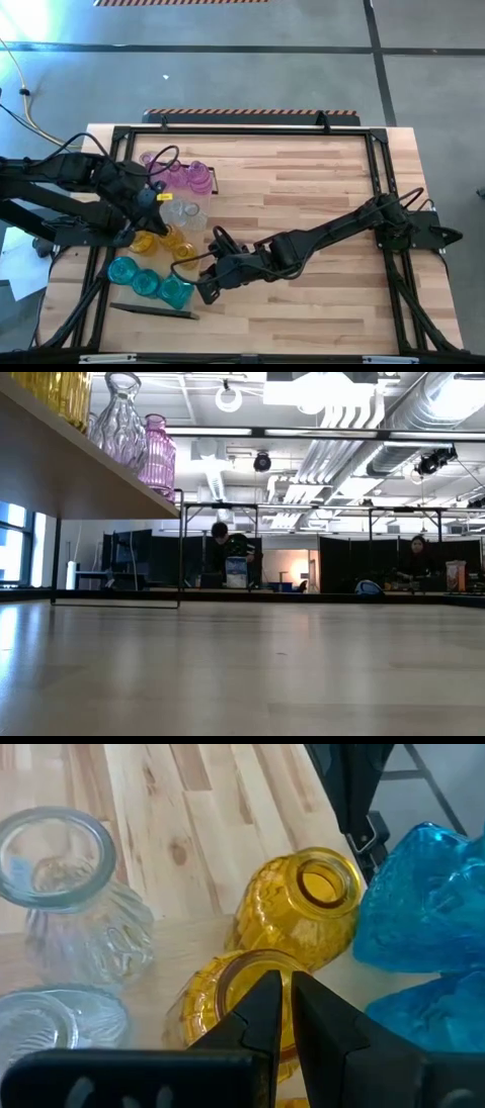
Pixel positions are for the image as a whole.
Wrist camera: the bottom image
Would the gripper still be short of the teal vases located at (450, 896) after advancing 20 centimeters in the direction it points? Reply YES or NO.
NO.
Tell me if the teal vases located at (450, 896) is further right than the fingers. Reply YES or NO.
YES.
